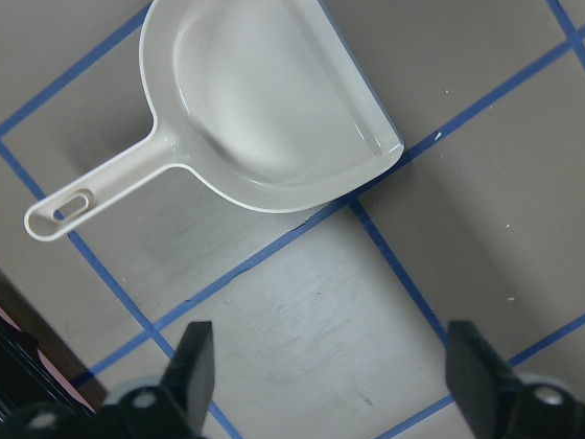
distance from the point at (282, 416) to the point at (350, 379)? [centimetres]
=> My estimate is 8.1 cm.
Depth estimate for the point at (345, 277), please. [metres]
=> Maybe 0.475 m.
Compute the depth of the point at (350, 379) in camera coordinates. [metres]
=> I'd estimate 0.499 m.
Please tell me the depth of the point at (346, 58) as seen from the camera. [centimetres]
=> Roughly 42.6 cm.
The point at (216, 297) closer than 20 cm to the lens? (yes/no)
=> No.
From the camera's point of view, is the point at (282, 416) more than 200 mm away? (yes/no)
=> Yes.
